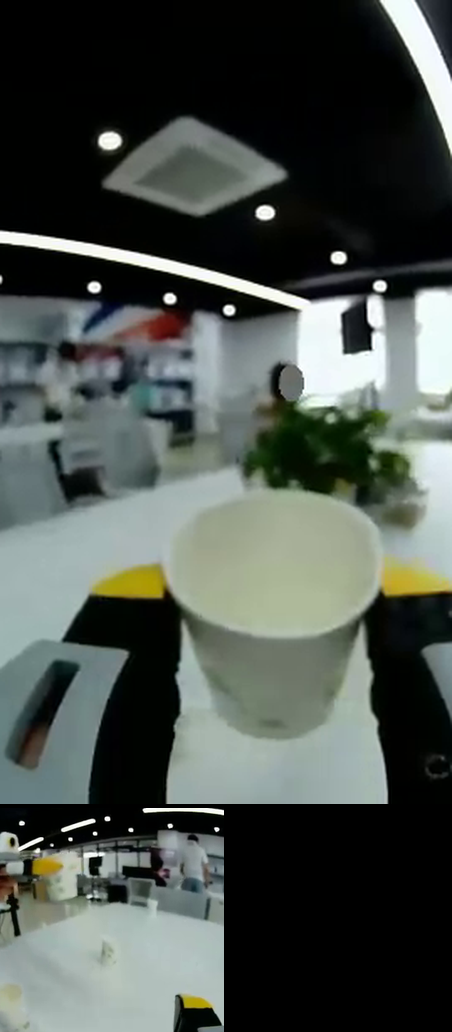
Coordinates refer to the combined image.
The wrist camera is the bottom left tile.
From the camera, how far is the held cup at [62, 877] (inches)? 9.8
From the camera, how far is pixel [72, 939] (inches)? 24.2
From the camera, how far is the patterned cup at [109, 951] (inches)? 16.8
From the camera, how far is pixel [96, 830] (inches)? 211.5
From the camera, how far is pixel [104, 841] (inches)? 215.8
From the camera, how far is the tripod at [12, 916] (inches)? 27.8
